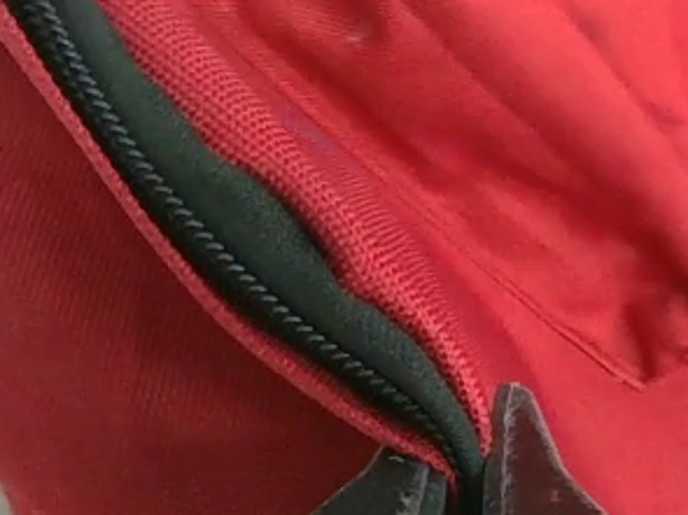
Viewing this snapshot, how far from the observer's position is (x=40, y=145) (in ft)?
0.52

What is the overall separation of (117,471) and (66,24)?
72 millimetres

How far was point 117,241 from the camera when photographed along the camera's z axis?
15.5 cm

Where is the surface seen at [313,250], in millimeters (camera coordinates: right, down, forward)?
(-3, -1, 125)

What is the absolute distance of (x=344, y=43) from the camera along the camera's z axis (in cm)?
22.7

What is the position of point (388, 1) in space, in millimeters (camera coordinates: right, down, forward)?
(10, -56, 225)

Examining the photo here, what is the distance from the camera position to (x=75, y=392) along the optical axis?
0.16m

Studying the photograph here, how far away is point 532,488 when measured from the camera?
9.9 cm

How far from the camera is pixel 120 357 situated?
159 mm

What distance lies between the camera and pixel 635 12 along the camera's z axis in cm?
26.8

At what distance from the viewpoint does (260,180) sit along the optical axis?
125 millimetres

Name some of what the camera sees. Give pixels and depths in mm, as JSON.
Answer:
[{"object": "bag", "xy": [416, 12], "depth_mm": 226}]
